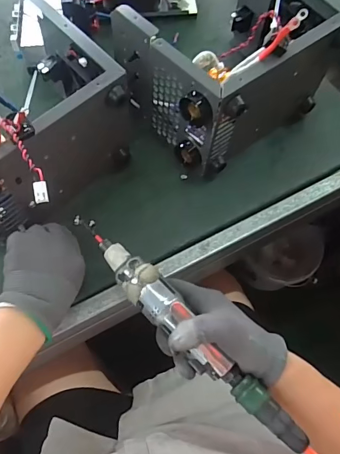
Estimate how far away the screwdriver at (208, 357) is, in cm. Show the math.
Opposite edges: (86, 226), (303, 452)
Physical span across the line of sight ≈ 30.5 cm
Apparent span = √((303 - 86)² + (452 - 226)²) = 313 px
Focal length ≈ 390 px
Distance = focal length · physical span / apparent span = 390 · 30.5 / 313 = 38.0 cm
